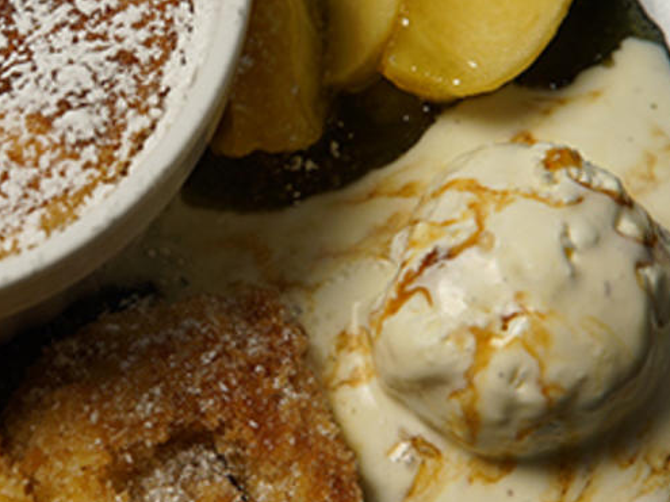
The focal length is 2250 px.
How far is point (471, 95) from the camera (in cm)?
33.4
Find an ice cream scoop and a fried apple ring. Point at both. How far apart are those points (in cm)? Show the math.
Ice cream scoop: pixel (524, 303), depth ≈ 31.1 cm
Fried apple ring: pixel (182, 494), depth ≈ 32.2 cm
Gap in the image plane ≈ 5.5 cm
Depth gap = 32.2 - 31.1 = 1.1 cm
Distance = √(gap in the image plane² + depth gap²) = √(5.5² + 1.1²) = 5.6 cm
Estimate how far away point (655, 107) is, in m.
0.338
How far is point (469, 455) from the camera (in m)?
0.327
